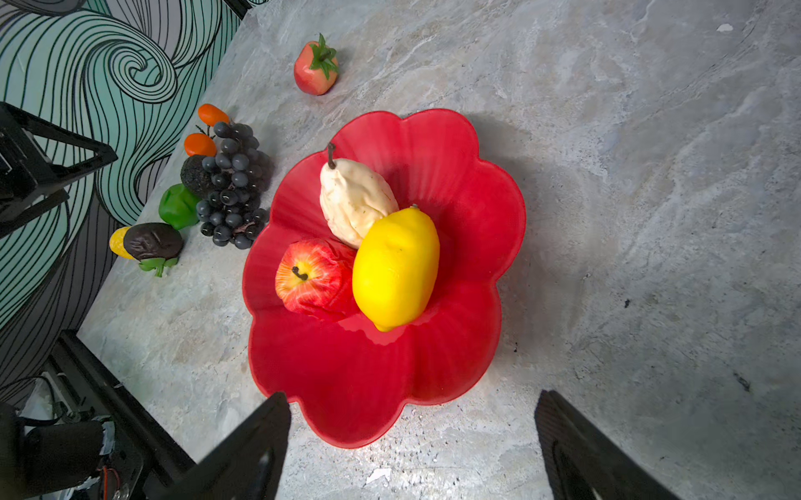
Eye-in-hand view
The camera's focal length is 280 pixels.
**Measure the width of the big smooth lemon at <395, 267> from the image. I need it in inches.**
2.4 inches

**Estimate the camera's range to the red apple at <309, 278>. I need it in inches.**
8.6 inches

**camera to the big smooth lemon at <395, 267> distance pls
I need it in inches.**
7.8 inches

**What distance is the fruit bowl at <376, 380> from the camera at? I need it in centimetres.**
21.2 centimetres

